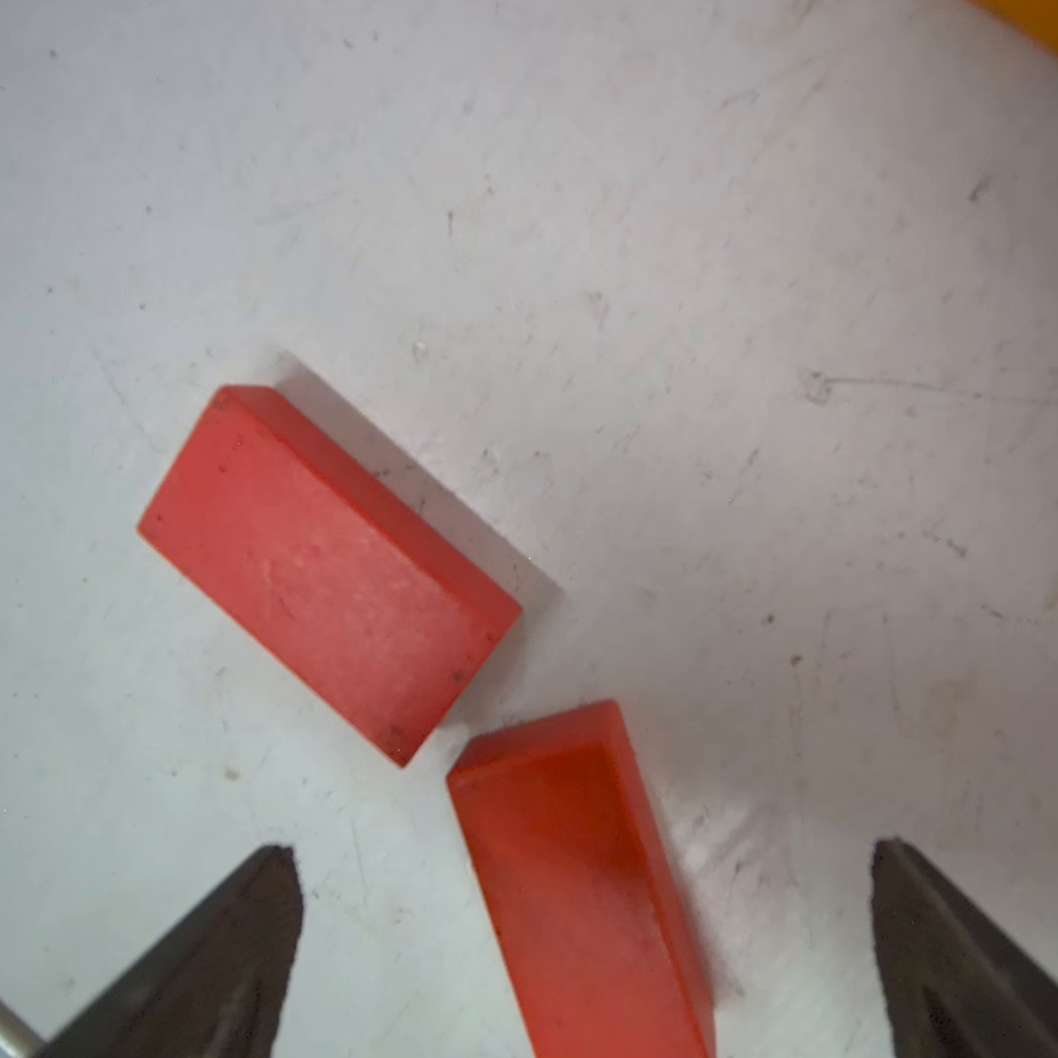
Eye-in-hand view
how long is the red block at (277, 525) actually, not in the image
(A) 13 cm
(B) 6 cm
B
